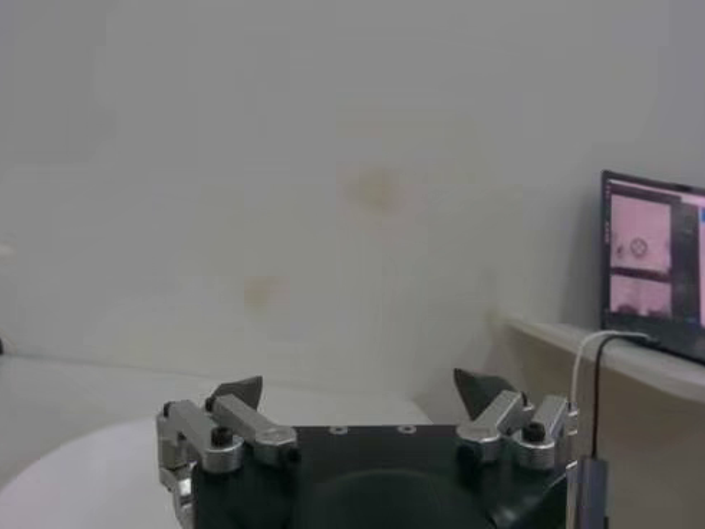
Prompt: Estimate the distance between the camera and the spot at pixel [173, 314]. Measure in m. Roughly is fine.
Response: I'd estimate 0.69 m.

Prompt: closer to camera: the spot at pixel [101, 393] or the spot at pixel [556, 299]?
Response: The spot at pixel [101, 393] is nearer.

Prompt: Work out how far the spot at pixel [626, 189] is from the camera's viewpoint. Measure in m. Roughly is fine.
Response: Estimated at 0.78 m.

